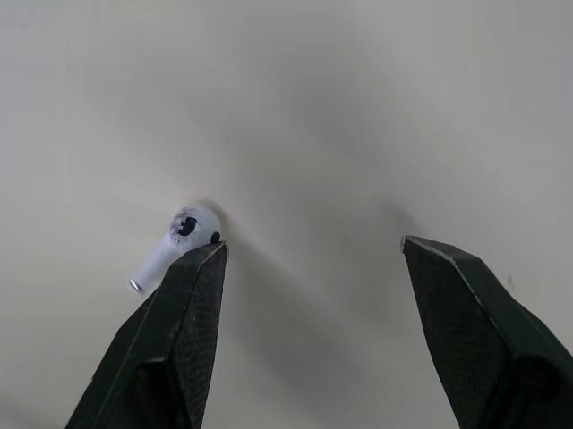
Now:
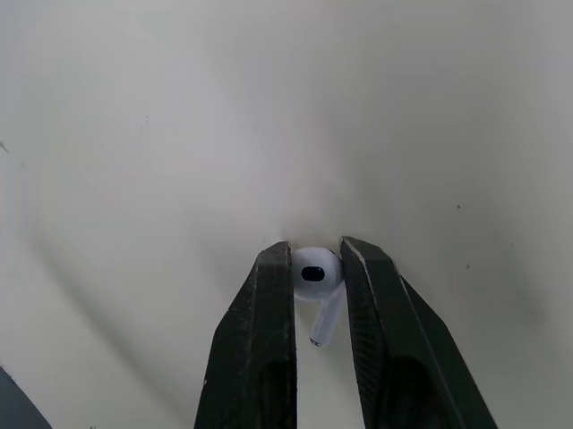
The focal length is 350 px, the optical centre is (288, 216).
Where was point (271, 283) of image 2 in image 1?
on the gripper
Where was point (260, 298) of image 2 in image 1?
on the gripper
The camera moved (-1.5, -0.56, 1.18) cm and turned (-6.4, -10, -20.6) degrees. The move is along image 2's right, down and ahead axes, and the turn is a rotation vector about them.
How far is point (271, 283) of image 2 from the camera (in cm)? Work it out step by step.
Same point in image 1: it moves with the camera, so can't triangulate
Depth ~ 7.4 cm
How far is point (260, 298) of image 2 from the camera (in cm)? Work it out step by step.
Same point in image 1: it moves with the camera, so can't triangulate
Depth ~ 7.2 cm
